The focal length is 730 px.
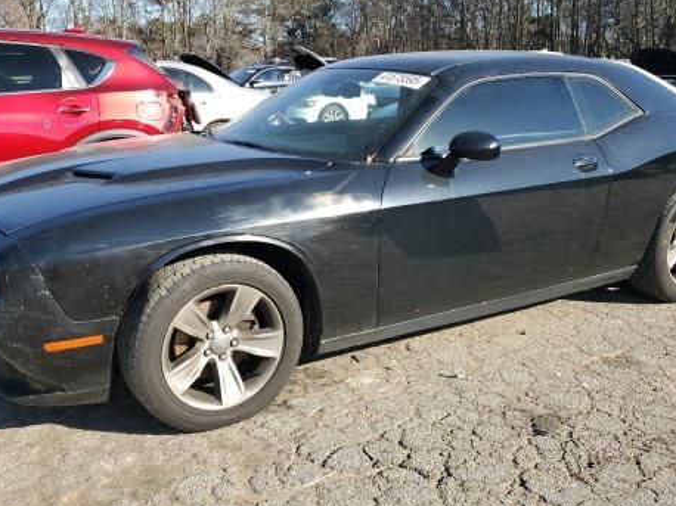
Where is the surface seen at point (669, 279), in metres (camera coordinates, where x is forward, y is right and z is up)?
(4.36, 2.01, -0.16)

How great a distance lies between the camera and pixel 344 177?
322 centimetres

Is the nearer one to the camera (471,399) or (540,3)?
(471,399)

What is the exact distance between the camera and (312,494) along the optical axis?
2589mm

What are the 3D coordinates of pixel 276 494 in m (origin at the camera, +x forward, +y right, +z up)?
(2.59, -0.22, -0.86)

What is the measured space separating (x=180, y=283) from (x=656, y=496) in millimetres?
1898

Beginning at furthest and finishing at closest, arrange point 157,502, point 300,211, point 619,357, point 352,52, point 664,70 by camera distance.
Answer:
point 352,52 → point 664,70 → point 619,357 → point 300,211 → point 157,502

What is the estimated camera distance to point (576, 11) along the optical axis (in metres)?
49.1

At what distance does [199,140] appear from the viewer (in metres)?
3.94

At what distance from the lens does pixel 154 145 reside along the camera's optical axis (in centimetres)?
386

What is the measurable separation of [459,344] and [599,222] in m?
1.01

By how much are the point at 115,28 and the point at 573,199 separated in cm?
4264

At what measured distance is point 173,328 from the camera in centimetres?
285

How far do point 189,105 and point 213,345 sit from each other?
4478mm

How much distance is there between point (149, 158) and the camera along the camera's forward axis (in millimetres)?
3462

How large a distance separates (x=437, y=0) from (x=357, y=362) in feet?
203

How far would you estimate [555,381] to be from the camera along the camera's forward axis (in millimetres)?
3468

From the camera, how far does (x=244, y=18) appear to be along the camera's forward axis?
5651 cm

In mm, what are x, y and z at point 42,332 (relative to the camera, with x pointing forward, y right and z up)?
(2663, -1066, -287)

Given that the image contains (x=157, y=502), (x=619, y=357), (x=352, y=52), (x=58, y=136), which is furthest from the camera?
(x=352, y=52)

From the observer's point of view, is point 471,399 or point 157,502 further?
point 471,399

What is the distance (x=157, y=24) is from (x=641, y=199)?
4667 cm
